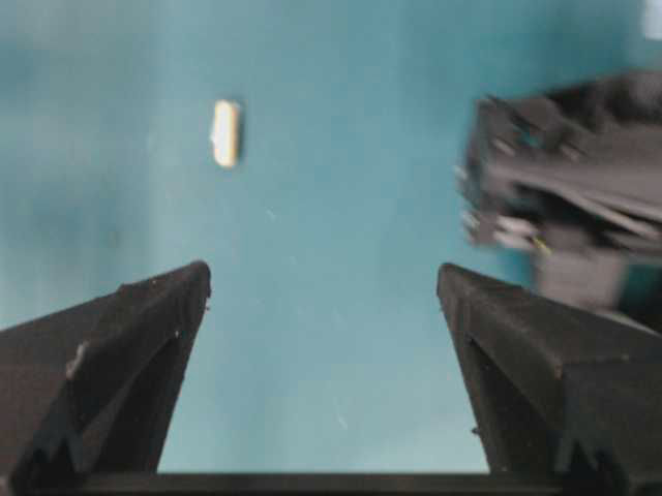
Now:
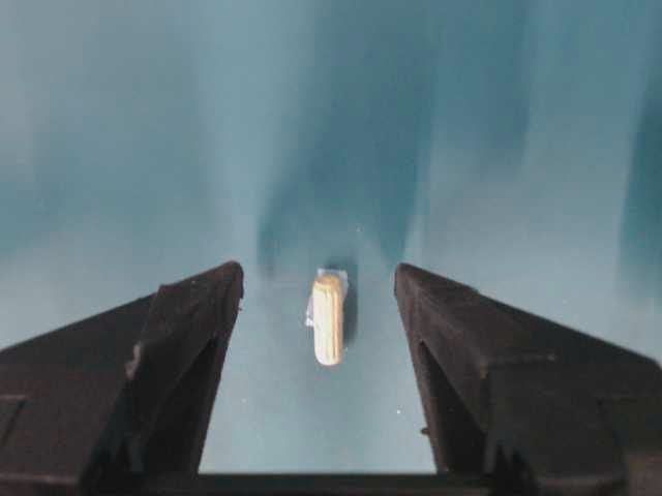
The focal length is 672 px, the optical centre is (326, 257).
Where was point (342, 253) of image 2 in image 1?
[241, 91]
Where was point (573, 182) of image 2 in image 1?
[383, 51]
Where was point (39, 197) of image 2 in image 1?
[48, 37]
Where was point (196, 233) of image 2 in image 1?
[147, 69]
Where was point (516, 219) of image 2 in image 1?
[350, 74]
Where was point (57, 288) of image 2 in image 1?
[47, 104]
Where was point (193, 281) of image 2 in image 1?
on the gripper
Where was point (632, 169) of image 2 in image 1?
[418, 46]
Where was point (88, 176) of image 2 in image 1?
[83, 25]
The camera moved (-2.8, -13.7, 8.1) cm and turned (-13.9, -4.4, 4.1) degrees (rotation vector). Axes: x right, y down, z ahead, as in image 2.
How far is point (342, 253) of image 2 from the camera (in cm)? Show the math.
Match in image 1: (241, 91)
Lens distortion: small
Corrected for the turn = (241, 91) rotated by (13.9, 4.4, -4.1) degrees = (269, -89)
Shift in y = -89 - 253 = -342 px
Pixels from centre = -89 - 257 = -346 px
Depth = (focal length × move down - pixels from centre × move ahead) / shift = (672 × (-13.7) - (-346) × 8.1) / (-342) = (-9206.4 - (-2802.6)) / (-342) = -6403.8 / (-342) = 18.7 cm
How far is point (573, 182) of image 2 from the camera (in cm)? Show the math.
Match in image 1: (383, 51)
Lens distortion: small
Corrected for the turn = (383, 51) rotated by (13.9, 4.4, -4.1) degrees = (422, -155)
Shift in y = -155 - 182 = -337 px
Pixels from centre = -155 - 257 = -412 px
Depth = (focal length × move down - pixels from centre × move ahead) / shift = (672 × (-13.7) - (-412) × 8.1) / (-337) = (-9206.4 - (-3337.2)) / (-337) = -5869.2 / (-337) = 17.4 cm
